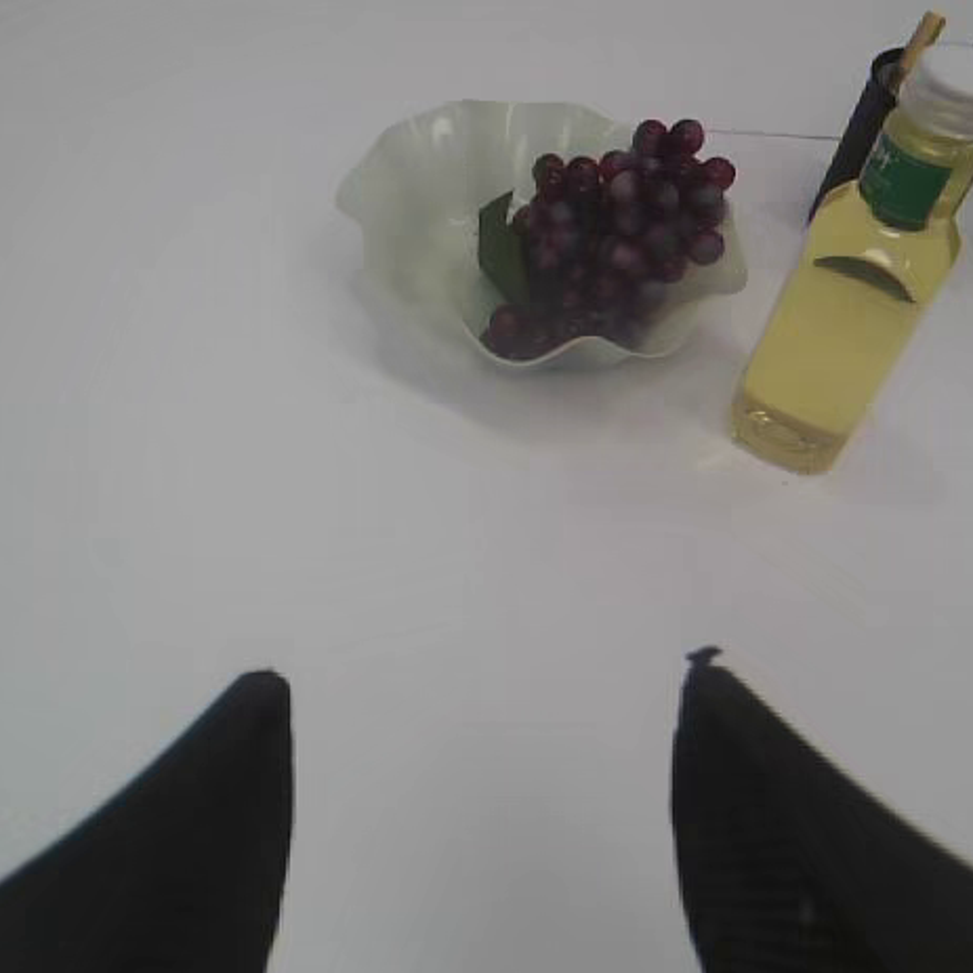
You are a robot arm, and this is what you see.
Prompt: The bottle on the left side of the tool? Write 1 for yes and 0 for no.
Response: 0

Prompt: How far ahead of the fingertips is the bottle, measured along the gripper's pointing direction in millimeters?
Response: About 326 mm.

